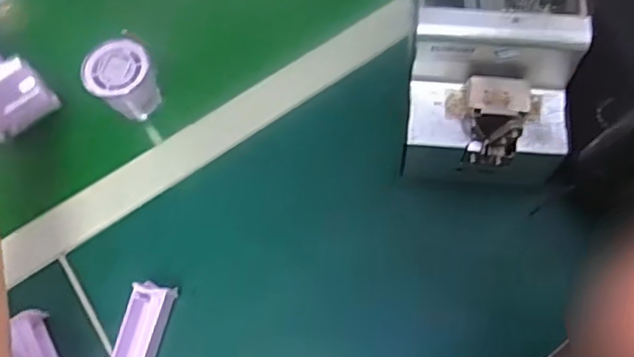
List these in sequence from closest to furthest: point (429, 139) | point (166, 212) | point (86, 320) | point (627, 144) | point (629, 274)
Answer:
point (629, 274) → point (627, 144) → point (429, 139) → point (86, 320) → point (166, 212)

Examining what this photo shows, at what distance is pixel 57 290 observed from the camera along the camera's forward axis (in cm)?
52.1

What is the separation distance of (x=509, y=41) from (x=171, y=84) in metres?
0.660

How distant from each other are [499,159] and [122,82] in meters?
0.324

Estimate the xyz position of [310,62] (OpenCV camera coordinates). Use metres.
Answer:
(-0.006, -0.112, 0.579)

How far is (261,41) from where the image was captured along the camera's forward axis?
0.965 meters

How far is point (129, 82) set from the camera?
534 mm

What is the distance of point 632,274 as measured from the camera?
11.73 inches

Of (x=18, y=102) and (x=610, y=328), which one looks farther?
(x=18, y=102)

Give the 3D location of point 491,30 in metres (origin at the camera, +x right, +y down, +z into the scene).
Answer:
(0.123, -0.104, 0.414)

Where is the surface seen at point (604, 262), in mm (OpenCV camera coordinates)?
(156, 45, 324)

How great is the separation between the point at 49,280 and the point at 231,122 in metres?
0.202

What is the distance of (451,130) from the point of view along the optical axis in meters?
0.456

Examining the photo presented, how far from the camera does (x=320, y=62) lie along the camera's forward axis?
1.895ft

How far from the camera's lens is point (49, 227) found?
1.783ft

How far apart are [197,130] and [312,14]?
0.441 meters

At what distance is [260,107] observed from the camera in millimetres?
575

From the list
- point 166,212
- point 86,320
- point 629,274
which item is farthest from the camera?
point 166,212

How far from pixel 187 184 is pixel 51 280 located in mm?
135

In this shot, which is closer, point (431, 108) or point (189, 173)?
point (431, 108)

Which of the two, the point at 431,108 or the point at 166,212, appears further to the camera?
the point at 166,212

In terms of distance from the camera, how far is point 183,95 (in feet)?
3.169

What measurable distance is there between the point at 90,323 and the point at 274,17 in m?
0.594
